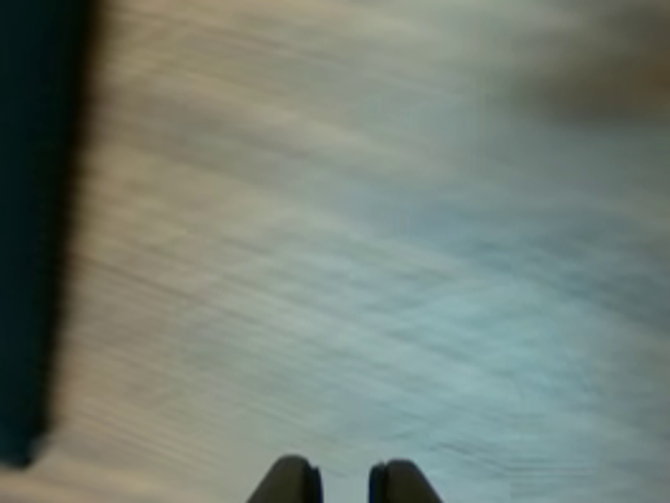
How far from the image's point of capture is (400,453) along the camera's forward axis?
0.546 ft

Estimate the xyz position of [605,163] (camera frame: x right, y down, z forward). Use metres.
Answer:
(0.042, -0.014, 0.127)

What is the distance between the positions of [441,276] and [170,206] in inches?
2.12

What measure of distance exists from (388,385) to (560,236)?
4.6 cm

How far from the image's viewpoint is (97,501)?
205 millimetres

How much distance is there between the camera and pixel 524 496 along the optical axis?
0.161m

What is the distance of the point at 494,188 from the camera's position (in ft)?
0.444

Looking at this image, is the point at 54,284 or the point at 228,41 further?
the point at 54,284

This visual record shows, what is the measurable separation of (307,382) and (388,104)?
6.1cm

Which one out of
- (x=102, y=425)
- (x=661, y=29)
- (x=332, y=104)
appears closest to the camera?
(x=661, y=29)

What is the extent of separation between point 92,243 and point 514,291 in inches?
3.38

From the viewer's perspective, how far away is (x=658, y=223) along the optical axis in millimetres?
129

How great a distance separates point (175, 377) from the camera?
17.8 cm

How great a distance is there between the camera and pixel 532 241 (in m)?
0.137

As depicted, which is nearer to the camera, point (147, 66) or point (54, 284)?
point (147, 66)

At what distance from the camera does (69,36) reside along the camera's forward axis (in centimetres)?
14.7

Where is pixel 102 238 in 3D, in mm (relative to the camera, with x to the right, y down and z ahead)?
(-47, -3, 168)

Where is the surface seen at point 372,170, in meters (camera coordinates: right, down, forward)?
(0.007, -0.014, 0.141)

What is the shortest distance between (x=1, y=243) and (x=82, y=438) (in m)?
0.052

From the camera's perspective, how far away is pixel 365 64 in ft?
0.436

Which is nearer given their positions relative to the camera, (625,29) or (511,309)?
(625,29)

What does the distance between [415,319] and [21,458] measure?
11.4 cm

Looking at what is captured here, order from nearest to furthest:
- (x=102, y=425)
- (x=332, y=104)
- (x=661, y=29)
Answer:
(x=661, y=29), (x=332, y=104), (x=102, y=425)
